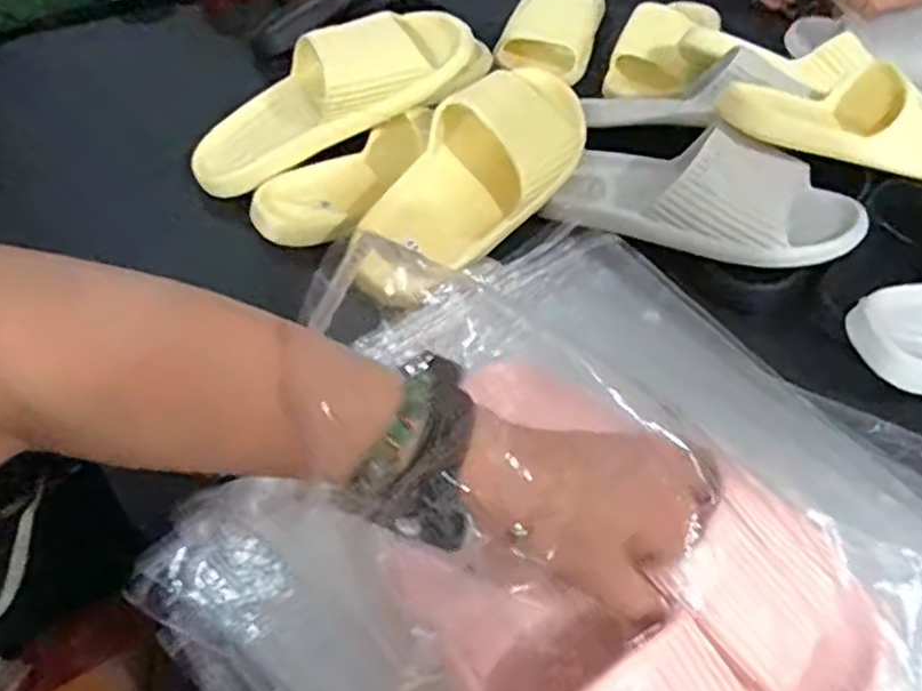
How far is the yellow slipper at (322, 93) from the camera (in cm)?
68.2
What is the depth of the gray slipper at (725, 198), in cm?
64.9
